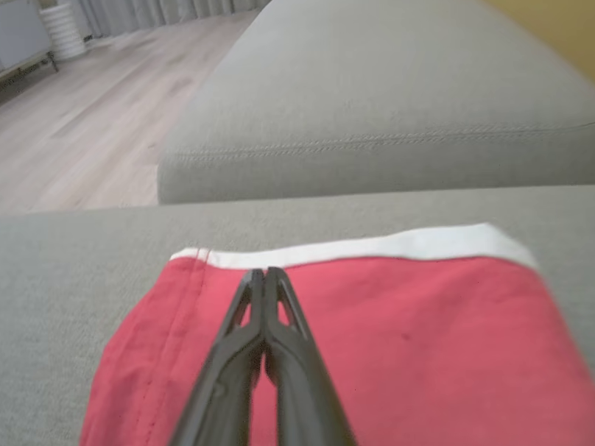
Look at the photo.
If I'm looking through this camera, how far away is pixel (x=154, y=29)? Tell me briefly.
Roughly 311.5 cm.
What's the distance from my viewpoint to pixel (x=424, y=58)? Answer in a sentence.
That's 49.7 cm.
Depth reading at pixel (x=523, y=221)? Answer in a sentence.
Pixel (x=523, y=221) sits about 22.3 cm away.
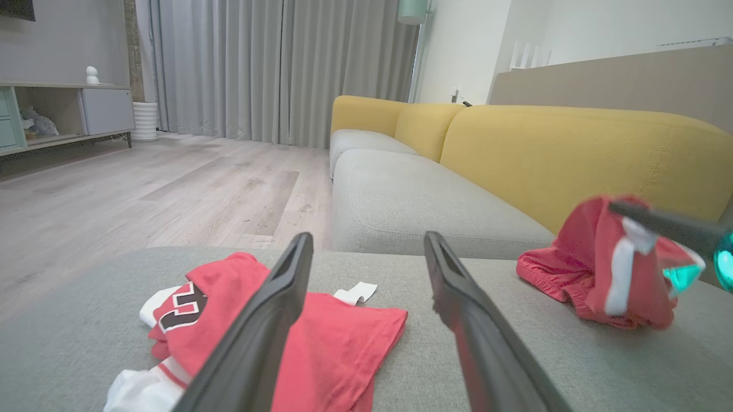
If I'm looking through this camera, how far away is pixel (x=320, y=99)? Tell me briefly.
Roughly 334.1 cm.
What's the distance from my viewpoint to the garment at (x=584, y=269)? Answer in a sentence.
That's 33.7 cm.
Depth reading at pixel (x=85, y=379)? Answer in a sentence.
Pixel (x=85, y=379) sits about 19.3 cm away.
